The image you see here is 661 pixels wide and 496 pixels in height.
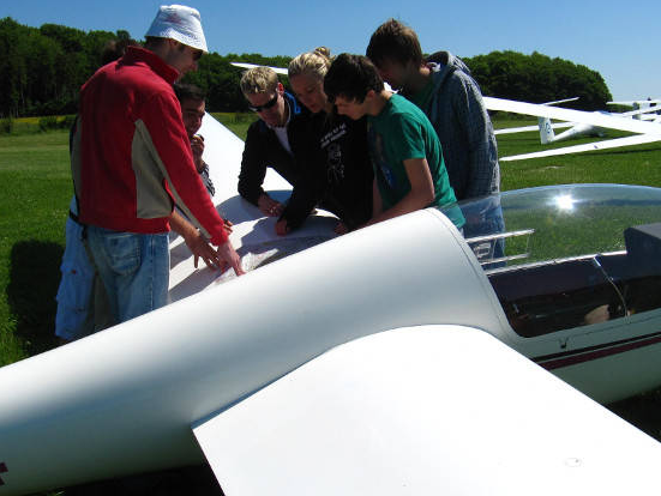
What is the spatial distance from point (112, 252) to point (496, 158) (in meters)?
2.32

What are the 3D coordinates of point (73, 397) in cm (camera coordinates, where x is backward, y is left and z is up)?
(-240, 99, -58)

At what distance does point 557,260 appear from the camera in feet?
9.84

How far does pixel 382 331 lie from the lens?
8.73 feet

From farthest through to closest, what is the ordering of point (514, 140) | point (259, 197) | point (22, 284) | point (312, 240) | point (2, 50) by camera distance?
1. point (2, 50)
2. point (514, 140)
3. point (22, 284)
4. point (259, 197)
5. point (312, 240)

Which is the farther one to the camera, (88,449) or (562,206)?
(562,206)

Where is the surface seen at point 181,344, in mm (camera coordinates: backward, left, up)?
(-2490, 597, -390)

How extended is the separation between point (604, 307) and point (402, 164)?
1202 millimetres

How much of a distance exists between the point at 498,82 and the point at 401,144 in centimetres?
8185

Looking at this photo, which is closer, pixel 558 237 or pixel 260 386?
pixel 260 386

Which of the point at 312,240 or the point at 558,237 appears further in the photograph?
the point at 312,240

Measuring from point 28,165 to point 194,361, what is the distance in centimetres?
1985

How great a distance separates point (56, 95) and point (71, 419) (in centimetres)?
8239

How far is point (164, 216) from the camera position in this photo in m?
3.10

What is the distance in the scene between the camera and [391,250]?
275 cm

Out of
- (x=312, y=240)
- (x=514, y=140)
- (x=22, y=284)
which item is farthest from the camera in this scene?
(x=514, y=140)

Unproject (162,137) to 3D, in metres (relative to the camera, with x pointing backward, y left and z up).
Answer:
(-2.85, 0.75, 0.50)

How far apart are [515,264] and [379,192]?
0.95 metres

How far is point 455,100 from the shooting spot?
3.74 m

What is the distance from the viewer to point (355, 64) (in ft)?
9.78

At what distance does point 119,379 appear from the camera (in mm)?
2430

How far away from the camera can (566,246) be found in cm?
310

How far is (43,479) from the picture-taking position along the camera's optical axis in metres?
2.46
